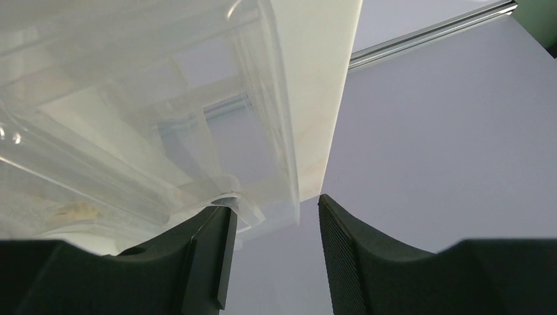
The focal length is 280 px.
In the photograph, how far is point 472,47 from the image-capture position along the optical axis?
0.718m

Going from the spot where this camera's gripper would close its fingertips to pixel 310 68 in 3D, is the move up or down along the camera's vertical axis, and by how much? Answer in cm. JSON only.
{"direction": "up", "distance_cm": 4.6}

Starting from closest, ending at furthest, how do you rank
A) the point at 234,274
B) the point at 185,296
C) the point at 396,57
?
the point at 185,296 < the point at 234,274 < the point at 396,57

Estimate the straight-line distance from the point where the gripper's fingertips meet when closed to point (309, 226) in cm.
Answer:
47.2

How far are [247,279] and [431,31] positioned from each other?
731mm

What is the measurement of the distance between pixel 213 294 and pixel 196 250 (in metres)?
0.028

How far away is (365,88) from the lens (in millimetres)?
695

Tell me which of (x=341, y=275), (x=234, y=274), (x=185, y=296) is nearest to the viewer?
(x=185, y=296)

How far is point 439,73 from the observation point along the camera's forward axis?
0.699m

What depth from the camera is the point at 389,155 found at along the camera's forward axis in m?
0.641

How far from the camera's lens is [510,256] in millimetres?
33

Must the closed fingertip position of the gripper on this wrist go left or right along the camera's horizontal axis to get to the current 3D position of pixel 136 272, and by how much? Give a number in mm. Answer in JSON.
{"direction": "left", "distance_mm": 22}

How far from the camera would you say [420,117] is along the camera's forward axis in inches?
26.18

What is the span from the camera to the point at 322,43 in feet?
0.255

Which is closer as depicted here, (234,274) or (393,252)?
(393,252)

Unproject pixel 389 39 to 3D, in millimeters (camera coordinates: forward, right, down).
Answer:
(694, 272, -301)

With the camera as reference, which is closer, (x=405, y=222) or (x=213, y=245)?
(x=213, y=245)

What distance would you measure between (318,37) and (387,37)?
0.713 metres

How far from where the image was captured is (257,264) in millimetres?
578

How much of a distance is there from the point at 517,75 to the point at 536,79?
0.134 feet

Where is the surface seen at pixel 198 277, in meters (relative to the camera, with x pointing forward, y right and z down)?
(0.079, -0.023, 0.033)

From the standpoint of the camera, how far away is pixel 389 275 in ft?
0.167

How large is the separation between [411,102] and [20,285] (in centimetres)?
75.0

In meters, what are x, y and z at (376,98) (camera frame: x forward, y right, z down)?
(0.687, 0.236, -0.152)

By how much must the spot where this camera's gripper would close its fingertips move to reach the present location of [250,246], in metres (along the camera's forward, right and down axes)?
(0.440, -0.059, 0.161)

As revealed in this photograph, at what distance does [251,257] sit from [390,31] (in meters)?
0.612

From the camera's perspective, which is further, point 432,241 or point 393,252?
point 432,241
